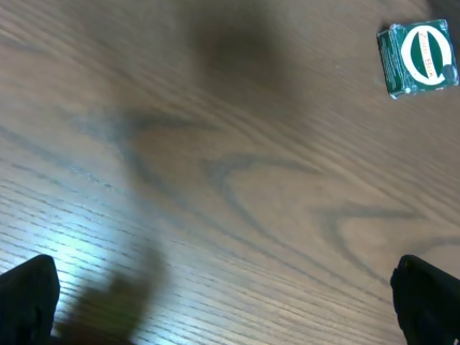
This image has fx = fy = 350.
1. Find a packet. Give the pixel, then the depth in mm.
column 418, row 59, 317 millimeters
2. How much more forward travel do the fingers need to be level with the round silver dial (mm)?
I can't tell, because I don't see any round silver dial.
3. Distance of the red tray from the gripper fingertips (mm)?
I can't see the red tray here.
